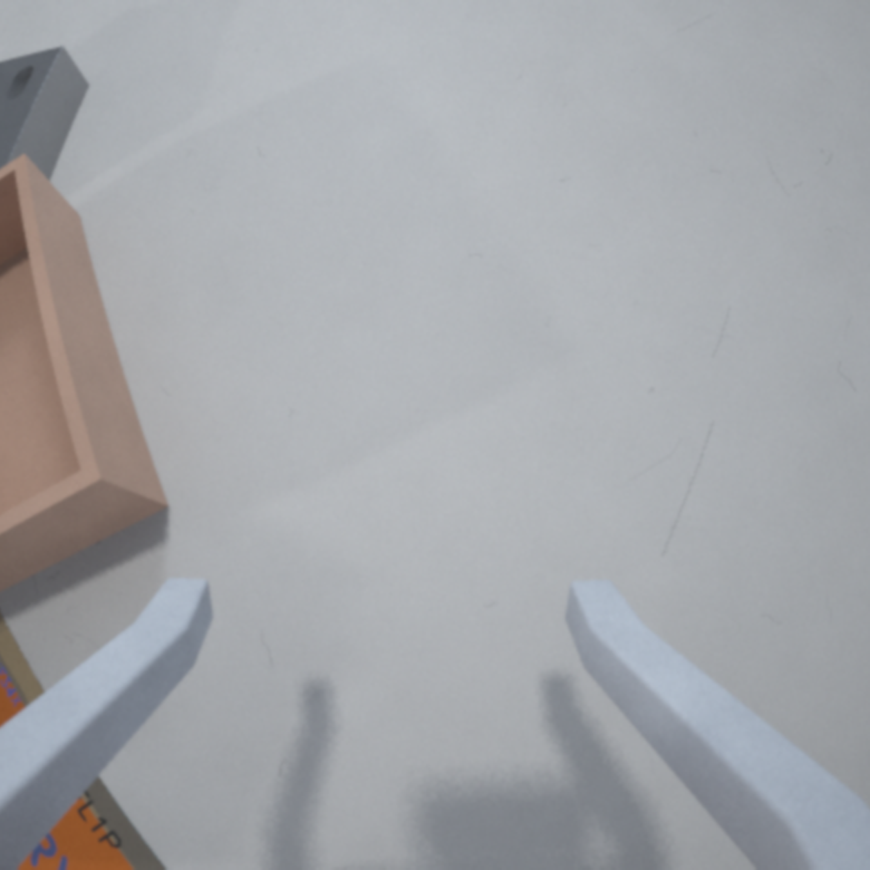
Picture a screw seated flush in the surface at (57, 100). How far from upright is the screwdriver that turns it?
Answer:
90°.
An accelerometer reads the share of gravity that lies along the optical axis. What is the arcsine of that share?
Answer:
75°.
